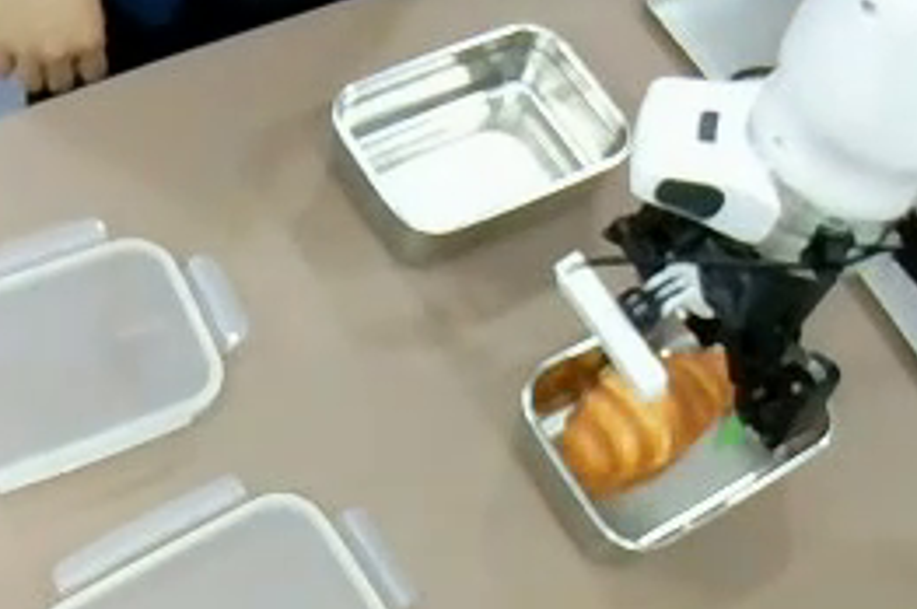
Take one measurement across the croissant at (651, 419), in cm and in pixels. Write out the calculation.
True size ≈ 6.8 cm
Edge pixels: (608, 369), (681, 454)
Size in the image = sqrt((681 - 608)^2 + (454 - 369)^2) = 112 px
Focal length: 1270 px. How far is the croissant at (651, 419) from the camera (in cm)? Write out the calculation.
Depth = focal length * true size / size in the image = 1270 * 6.8 / 112 = 77.1 cm
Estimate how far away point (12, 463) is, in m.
0.724
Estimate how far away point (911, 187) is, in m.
0.497
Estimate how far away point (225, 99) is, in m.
0.856
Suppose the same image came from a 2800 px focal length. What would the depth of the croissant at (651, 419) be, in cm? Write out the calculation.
Depth = focal length * true size / size in the image = 2800 * 6.8 / 112 = 170.0 cm
